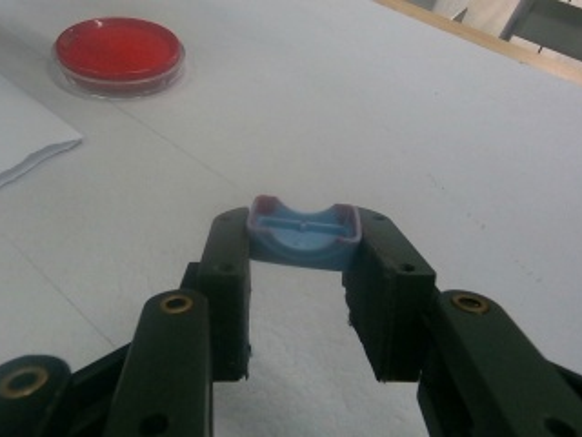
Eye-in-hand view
distance from camera to the point at [342, 137] (centimetres) = 24
distance from camera to the point at [60, 208] (centimetres) = 17
the point at [466, 62]-the point at [142, 75] closer to camera = point at [142, 75]
the point at [31, 315] camera range (centimetres) = 14
the point at [210, 301] depth estimate (centimetres) = 6
measured depth of the point at [84, 308] (centimetres) = 14
